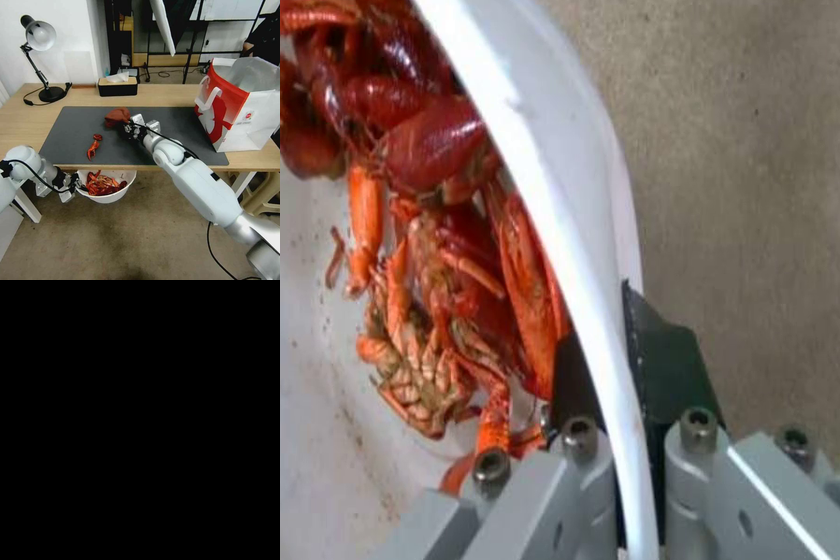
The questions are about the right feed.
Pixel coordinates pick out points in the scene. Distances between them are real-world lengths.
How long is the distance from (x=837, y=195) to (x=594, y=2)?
0.431m

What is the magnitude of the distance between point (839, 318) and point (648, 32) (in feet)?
1.378

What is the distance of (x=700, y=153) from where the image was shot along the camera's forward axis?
2.245ft

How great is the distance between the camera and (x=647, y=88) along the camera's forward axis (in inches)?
28.17

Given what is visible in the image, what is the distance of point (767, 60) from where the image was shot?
617mm

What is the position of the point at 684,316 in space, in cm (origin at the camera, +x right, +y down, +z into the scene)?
(20.3, 4.5, 73.5)

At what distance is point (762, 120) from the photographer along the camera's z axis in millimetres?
630

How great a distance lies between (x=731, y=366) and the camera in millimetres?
704

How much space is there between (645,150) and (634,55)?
0.367ft

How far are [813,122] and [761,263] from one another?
0.159 m

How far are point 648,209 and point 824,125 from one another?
26.5cm

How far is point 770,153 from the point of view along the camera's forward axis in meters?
0.631

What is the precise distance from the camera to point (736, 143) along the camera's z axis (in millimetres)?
654

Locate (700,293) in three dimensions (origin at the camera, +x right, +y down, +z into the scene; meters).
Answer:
(0.223, 0.016, 0.715)

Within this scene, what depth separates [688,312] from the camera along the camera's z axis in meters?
0.731

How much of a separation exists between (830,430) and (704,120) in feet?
1.263

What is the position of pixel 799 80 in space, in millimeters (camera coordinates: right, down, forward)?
(323, -201, 599)

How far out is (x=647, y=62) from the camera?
0.710m
